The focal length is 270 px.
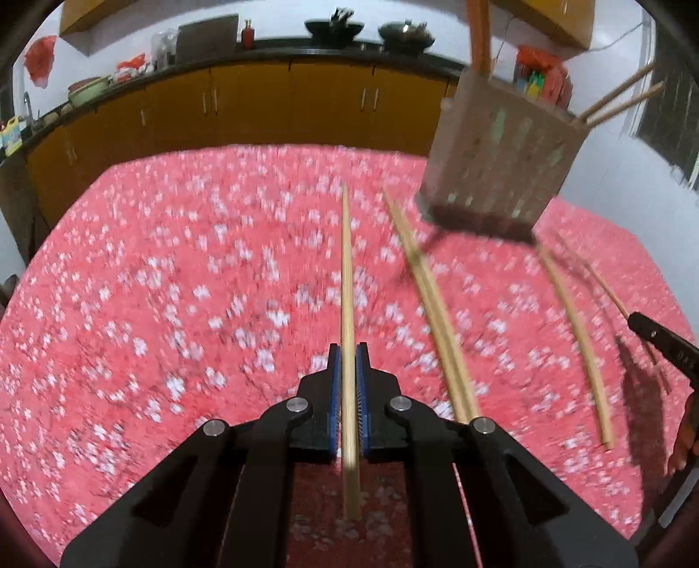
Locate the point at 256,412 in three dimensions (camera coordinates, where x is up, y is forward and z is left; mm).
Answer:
(-63, 115, 45)

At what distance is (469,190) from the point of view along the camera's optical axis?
206 mm

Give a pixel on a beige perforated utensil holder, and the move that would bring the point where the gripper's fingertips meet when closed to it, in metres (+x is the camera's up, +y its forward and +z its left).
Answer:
[502,161], offset (0.135, 0.048, -0.126)

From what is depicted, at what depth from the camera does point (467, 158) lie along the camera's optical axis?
182mm

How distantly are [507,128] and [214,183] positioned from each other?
27.6 cm

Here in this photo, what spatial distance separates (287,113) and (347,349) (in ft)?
4.202

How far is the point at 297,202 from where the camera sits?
231mm

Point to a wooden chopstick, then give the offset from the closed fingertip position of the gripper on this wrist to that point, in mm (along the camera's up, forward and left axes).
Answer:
(347, 270), offset (43, 36, 0)

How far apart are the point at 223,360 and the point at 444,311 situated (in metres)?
0.136

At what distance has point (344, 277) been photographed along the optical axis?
0.162 metres

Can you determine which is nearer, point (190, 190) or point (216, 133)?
point (190, 190)

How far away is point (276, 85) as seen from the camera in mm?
939

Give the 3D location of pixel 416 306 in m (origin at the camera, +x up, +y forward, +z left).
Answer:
(-0.014, 0.171, -0.044)

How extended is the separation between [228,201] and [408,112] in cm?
123.3

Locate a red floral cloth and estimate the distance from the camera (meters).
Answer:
(174, 283), 0.158 meters

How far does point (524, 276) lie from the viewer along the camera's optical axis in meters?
0.206

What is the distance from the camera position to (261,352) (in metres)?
0.137

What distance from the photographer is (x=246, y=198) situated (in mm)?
229

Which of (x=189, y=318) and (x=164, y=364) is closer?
(x=164, y=364)
